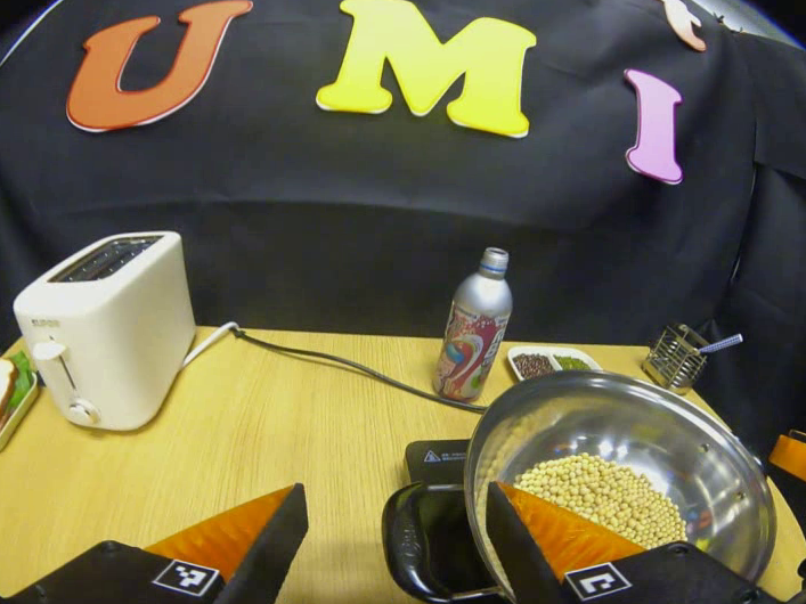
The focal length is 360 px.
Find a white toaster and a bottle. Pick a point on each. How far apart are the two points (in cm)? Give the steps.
White toaster: pixel (105, 312), depth ≈ 17.9 cm
Bottle: pixel (480, 312), depth ≈ 30.4 cm
Difference in the image plane ≈ 26.0 cm
Depth difference = 30.4 - 17.9 = 12.5 cm
Straight-line distance = √(difference in the image plane² + depth difference²) = √(26.0² + 12.5²) = 28.8 cm
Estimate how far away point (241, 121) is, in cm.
33.7
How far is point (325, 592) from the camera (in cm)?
16.4
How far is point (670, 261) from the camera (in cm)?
59.7
